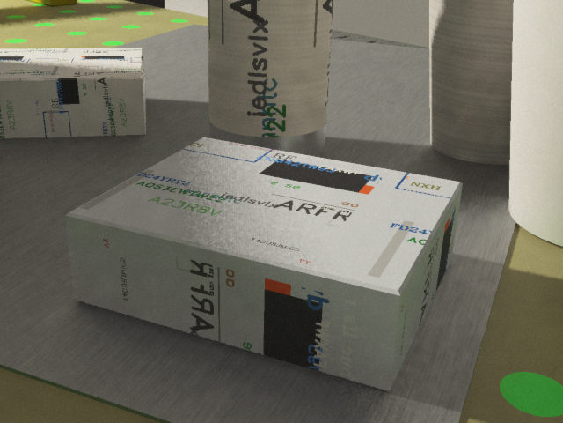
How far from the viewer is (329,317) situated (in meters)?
0.165

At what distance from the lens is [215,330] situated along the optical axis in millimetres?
181

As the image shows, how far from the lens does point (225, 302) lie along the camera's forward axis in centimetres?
17.6

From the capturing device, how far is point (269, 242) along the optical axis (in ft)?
0.574

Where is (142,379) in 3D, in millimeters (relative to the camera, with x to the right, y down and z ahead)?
(-34, 41, 169)

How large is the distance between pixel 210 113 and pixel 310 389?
169 millimetres

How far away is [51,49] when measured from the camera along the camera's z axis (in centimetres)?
37.5

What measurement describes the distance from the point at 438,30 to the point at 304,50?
65 mm

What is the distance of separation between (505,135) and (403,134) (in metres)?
0.058

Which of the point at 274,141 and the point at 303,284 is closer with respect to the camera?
the point at 303,284

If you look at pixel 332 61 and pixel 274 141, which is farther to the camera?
pixel 332 61

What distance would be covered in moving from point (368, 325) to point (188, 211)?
0.198ft

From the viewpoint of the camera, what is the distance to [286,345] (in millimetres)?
173

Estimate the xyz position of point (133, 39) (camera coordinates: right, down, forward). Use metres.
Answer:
(-0.120, -0.139, 0.563)

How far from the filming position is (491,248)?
237mm

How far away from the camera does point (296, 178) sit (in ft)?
0.707

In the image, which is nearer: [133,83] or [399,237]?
[399,237]

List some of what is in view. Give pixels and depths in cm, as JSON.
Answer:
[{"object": "box", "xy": [272, 254], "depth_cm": 16.9}]
